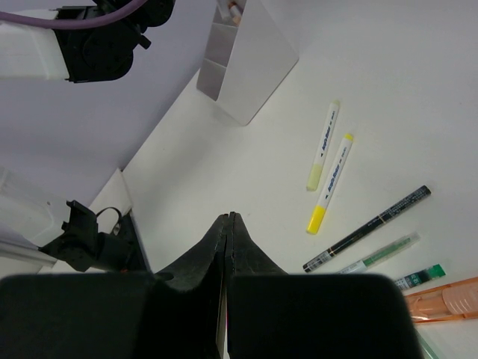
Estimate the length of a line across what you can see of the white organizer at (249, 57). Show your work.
Physical size ~ 14.6 cm
Edge pixels: (209, 96), (270, 18)
Size in the image = sqrt((270 - 209)**2 + (96 - 18)**2) = 99 px
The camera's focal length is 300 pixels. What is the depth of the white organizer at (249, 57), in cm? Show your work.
Depth = focal length * physical size / size in the image = 300 * 14.6 / 99 = 44.2 cm
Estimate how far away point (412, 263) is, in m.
0.249
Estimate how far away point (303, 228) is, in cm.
33.4
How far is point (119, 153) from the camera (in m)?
0.749
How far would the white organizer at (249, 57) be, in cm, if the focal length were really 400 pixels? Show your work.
Depth = focal length * physical size / size in the image = 400 * 14.6 / 99 = 59.0 cm
